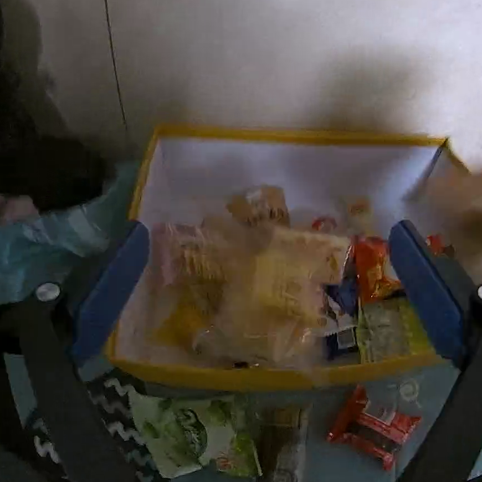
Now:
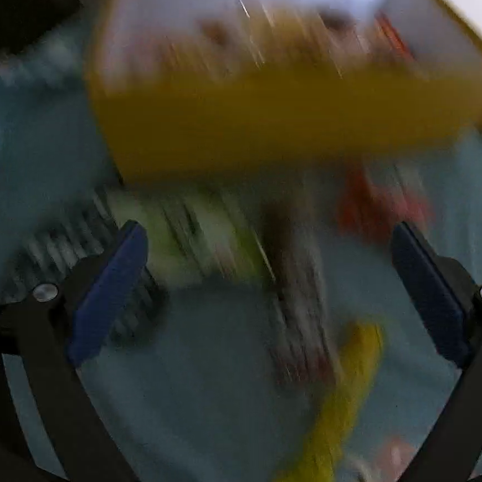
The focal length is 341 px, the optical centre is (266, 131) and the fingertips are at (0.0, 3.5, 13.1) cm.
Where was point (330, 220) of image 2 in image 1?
[324, 432]
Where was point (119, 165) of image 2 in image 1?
[140, 378]
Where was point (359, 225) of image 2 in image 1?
[351, 437]
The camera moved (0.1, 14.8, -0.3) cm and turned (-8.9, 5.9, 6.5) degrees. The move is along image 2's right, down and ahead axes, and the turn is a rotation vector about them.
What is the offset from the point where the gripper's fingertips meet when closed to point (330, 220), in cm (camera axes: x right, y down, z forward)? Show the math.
In image 1: (324, 432)
Lens distortion: too large to triangulate
Estimated depth ≈ 26.1 cm
Right of the camera ≈ 5.1 cm
Down from the camera ≈ 7.0 cm
Offset = (right, down, depth) - fingertips = (5.1, 7.0, 26.1) - (0.0, 3.5, 13.1) = (5.1, 3.5, 13.0) cm
Would closing now pinch that exact spot? no
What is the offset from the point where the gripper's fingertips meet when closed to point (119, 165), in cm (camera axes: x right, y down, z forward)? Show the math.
In image 1: (140, 378)
Lens distortion: too large to triangulate
Estimated depth ≈ 22.1 cm
Right of the camera ≈ -10.2 cm
Down from the camera ≈ 2.3 cm
Offset = (right, down, depth) - fingertips = (-10.2, 2.3, 22.1) - (0.0, 3.5, 13.1) = (-10.2, -1.2, 9.0) cm
Would closing now pinch that exact spot? no
